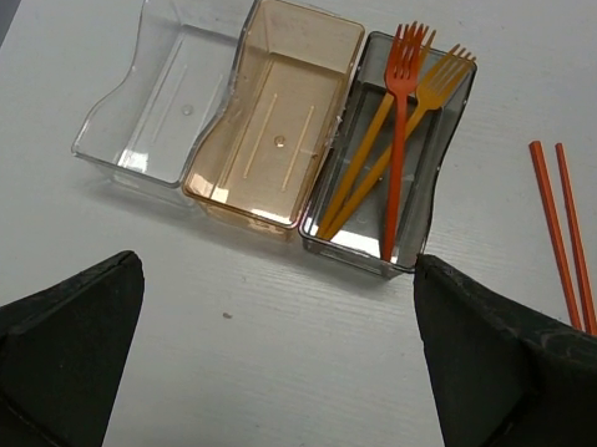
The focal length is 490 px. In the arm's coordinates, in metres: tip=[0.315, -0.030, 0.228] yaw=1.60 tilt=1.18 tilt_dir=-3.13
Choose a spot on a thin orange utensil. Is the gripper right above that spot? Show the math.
Thin orange utensil: at (536, 150)
Going straight down, the gripper lands at: (275, 319)
Offset right in the image ≈ 0.208 m
Offset up in the image ≈ 0.134 m
Image right, in the arm's axes = (cos(yaw), sin(yaw)) = (cos(1.60), sin(1.60)) = (-0.029, 1.000)
Image up, in the arm's axes = (-sin(yaw), cos(yaw)) = (-1.000, -0.029)
Move = offset right * image right + offset up * image up = 0.208 * (-0.029, 1.000) + 0.134 * (-1.000, -0.029) = (-0.140, 0.204) m
Target = tip + move = (0.315, -0.030) + (-0.140, 0.204) = (0.175, 0.174) m
Distance to move = sqrt((-0.140)^2 + 0.204^2) = 0.247 m
Lined up (within 0.02 m)? 0.247 >= 0.02, so no
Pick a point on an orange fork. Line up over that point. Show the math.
Orange fork: at (404, 59)
Going straight down, the gripper lands at: (275, 319)
Offset right in the image ≈ 0.089 m
Offset up in the image ≈ 0.175 m
Image right, in the arm's axes = (cos(yaw), sin(yaw)) = (cos(1.60), sin(1.60)) = (-0.029, 1.000)
Image up, in the arm's axes = (-sin(yaw), cos(yaw)) = (-1.000, -0.029)
Move = offset right * image right + offset up * image up = 0.089 * (-0.029, 1.000) + 0.175 * (-1.000, -0.029) = (-0.178, 0.084) m
Target = tip + move = (0.315, -0.030) + (-0.178, 0.084) = (0.137, 0.054) m
Distance to move = sqrt((-0.178)^2 + 0.084^2) = 0.197 m
Lined up before the move (within 0.02 m)? 0.197 >= 0.02, so no
